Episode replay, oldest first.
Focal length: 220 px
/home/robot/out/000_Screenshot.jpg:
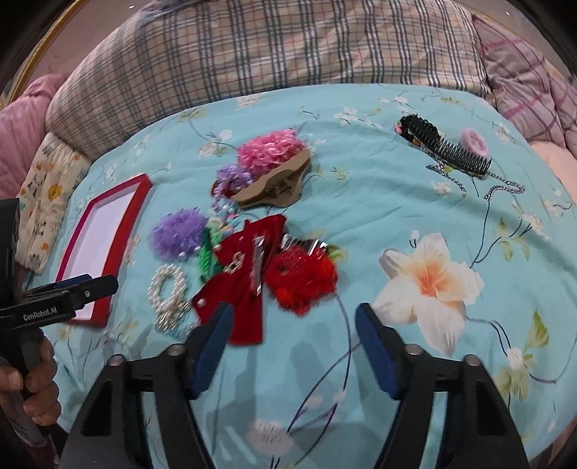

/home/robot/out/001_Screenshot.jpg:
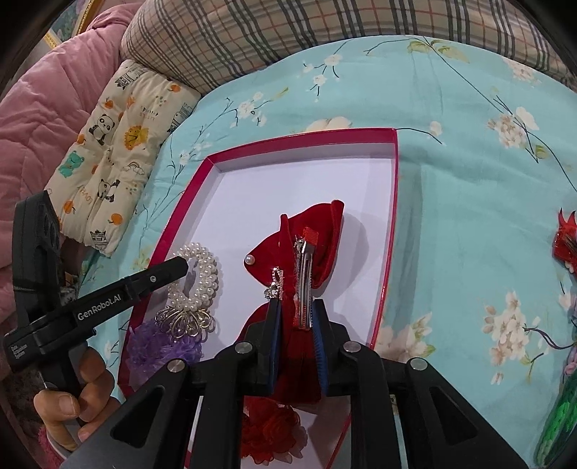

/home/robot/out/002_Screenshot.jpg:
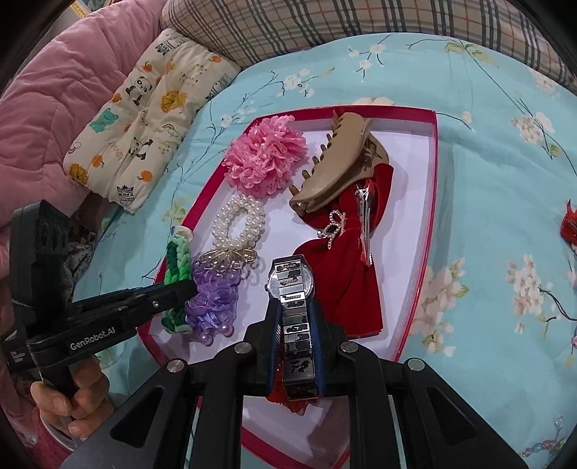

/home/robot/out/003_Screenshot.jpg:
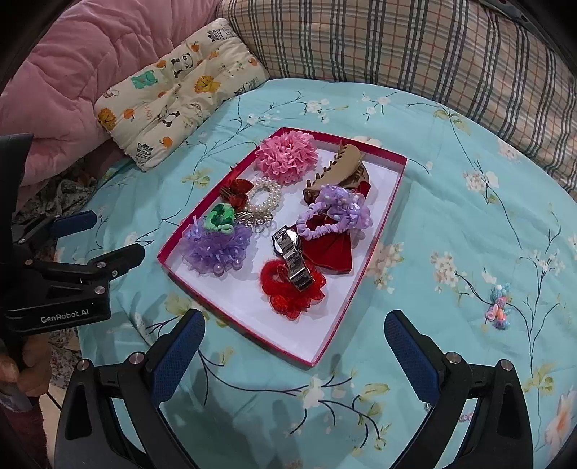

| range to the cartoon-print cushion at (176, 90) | 0.397 metres. |
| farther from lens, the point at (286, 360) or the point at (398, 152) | The point at (398, 152). |
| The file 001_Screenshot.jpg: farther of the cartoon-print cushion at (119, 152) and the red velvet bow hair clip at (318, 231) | The cartoon-print cushion. |
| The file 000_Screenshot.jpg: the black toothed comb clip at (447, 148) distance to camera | 0.231 metres. |
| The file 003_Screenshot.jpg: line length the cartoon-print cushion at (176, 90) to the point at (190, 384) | 0.602 metres. |
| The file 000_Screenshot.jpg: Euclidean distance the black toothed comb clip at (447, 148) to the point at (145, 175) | 0.505 metres. |
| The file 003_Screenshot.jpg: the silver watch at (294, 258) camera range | 0.208 metres. |
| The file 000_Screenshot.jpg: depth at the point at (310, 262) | 0.170 metres. |
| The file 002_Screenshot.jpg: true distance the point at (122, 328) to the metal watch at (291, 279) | 0.111 metres. |
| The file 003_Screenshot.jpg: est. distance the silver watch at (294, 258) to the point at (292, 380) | 0.112 metres. |
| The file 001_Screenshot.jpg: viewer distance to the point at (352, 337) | 0.119 metres. |
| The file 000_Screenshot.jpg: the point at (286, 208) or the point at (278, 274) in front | The point at (278, 274). |
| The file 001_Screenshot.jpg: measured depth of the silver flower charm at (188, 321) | 0.163 metres. |
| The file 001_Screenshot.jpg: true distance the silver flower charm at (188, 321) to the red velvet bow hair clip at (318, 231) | 0.127 metres. |
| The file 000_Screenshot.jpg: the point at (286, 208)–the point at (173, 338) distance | 0.190 metres. |
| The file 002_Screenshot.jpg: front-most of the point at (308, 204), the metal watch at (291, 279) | The metal watch at (291, 279). |
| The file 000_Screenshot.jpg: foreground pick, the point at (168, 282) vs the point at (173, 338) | The point at (173, 338). |
